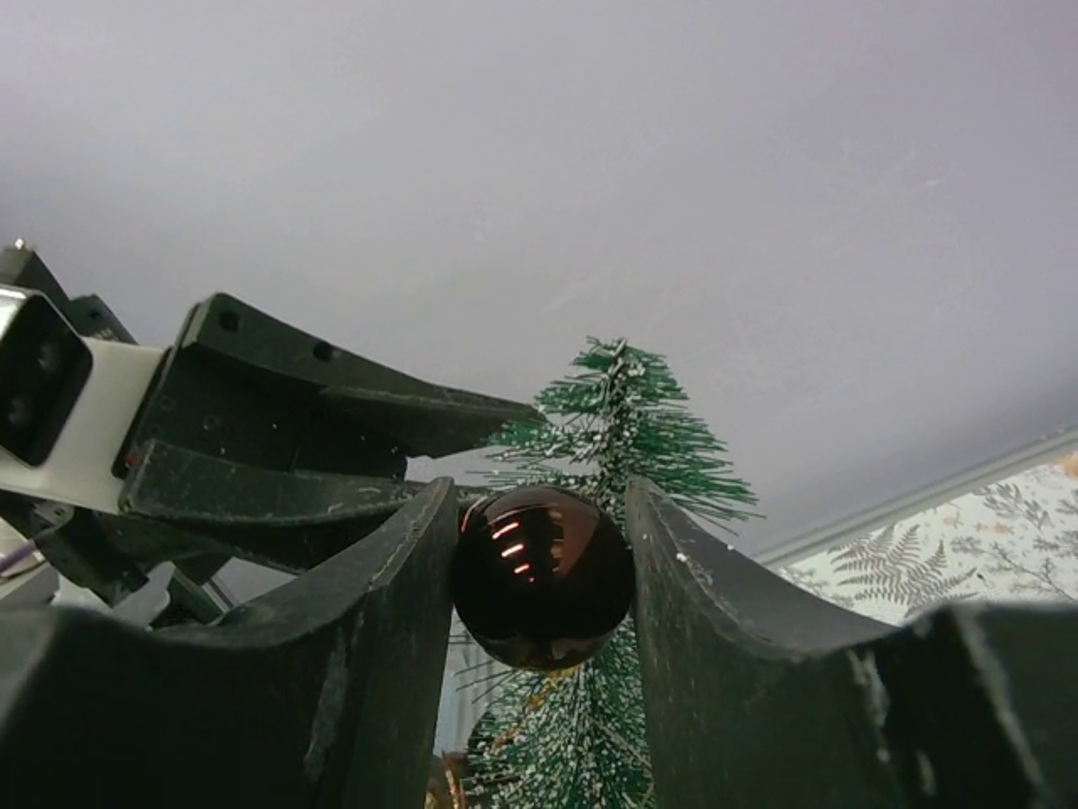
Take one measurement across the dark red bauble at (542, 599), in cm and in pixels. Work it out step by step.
Real size: about 3.5 cm
Edge pixels: (542, 487), (542, 669)
Apparent size = 669 - 487 = 182 px
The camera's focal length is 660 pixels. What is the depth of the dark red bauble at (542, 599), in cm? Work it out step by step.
Depth = focal length * real size / apparent size = 660 * 3.5 / 182 = 12.7 cm
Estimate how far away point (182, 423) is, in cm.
21.5
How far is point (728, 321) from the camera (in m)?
0.633
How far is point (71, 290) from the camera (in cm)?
59.7
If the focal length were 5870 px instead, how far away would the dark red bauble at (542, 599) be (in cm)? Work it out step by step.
Depth = focal length * real size / apparent size = 5870 * 3.5 / 182 = 112.9 cm
